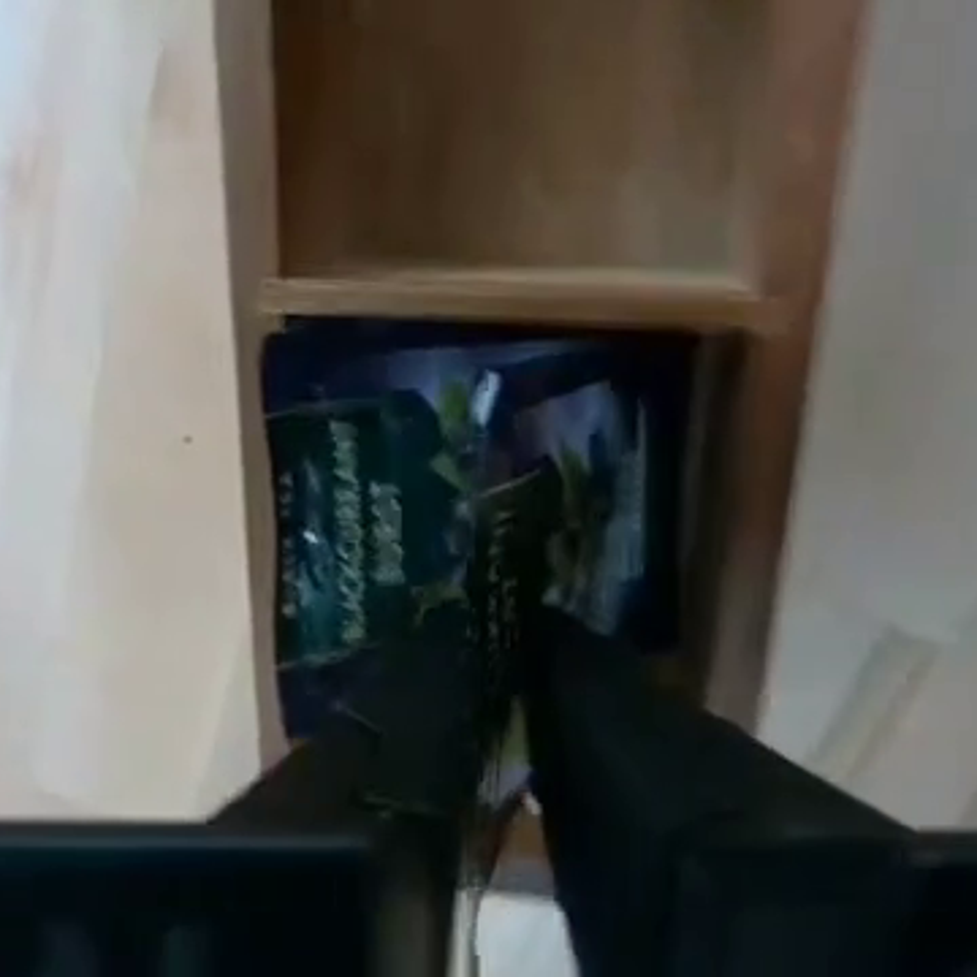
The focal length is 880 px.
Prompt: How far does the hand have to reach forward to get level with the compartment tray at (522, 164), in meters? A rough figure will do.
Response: Around 0.07 meters forward.

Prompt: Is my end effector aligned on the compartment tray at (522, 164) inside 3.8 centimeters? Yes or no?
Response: No.

